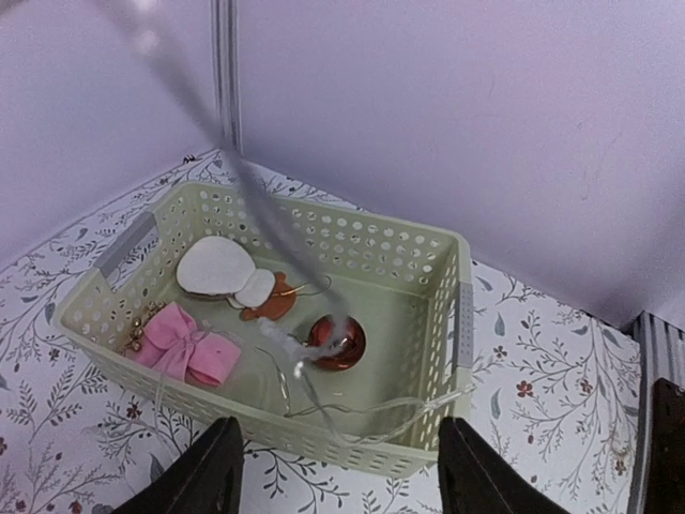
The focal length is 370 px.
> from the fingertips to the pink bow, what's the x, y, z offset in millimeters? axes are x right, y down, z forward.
(-135, 27, 179)
